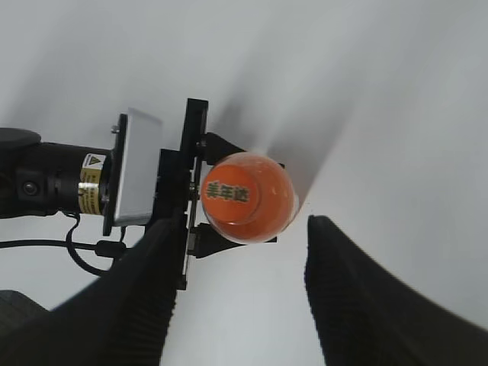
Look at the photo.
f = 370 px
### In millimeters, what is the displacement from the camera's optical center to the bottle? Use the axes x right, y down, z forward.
2, 16, 190

